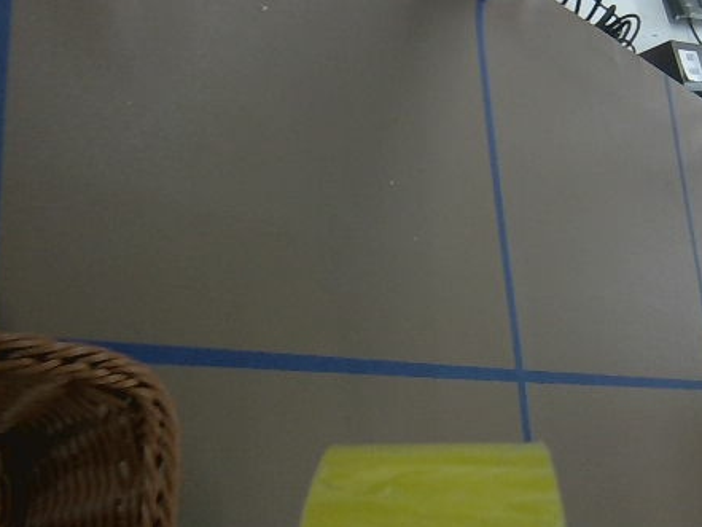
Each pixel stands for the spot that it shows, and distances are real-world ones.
Prompt: From pixel (x=3, y=247), how far is pixel (x=675, y=432)? Tell me briefly.
Response: ~0.661 m

Prompt: How much depth separates pixel (x=167, y=152) from pixel (x=634, y=131)? Tell me briefly.
Response: Pixel (x=634, y=131) is 0.425 m farther back.

Prompt: Is pixel (x=675, y=432) nearer the camera than pixel (x=40, y=449), or is it the reverse? Tell me briefly.
Response: Pixel (x=40, y=449), by the look of it.

Prompt: What is the depth value of pixel (x=3, y=247)? Tell me briefly.
Response: Roughly 0.339 m from the viewpoint.

Prompt: From this vantage point, how far off is pixel (x=691, y=298)? Tell me briefly.
Response: Roughly 0.846 m.

